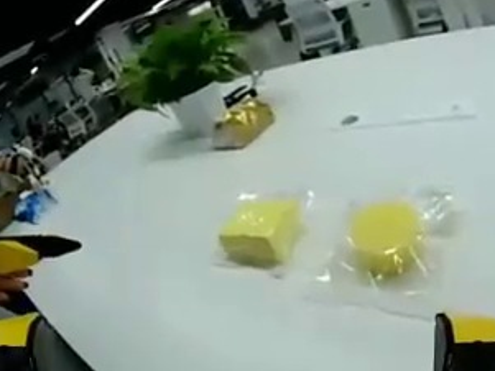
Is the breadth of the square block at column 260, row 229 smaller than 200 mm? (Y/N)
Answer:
Y
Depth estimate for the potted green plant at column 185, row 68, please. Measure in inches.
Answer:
around 34.3 in
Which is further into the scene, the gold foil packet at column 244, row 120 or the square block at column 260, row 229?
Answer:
the gold foil packet
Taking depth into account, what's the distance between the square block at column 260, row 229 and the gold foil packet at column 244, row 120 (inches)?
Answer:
around 16.0 in
